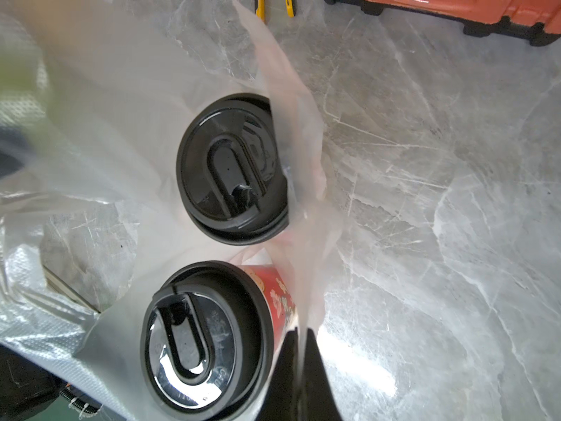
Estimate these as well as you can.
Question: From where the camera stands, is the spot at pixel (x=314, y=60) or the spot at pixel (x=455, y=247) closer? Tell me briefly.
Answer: The spot at pixel (x=455, y=247), I think.

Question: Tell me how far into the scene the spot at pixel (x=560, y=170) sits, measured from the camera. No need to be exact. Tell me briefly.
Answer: Its depth is about 0.22 metres.

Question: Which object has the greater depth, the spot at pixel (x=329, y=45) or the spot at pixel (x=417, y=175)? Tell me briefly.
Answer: The spot at pixel (x=329, y=45) lies farther out.

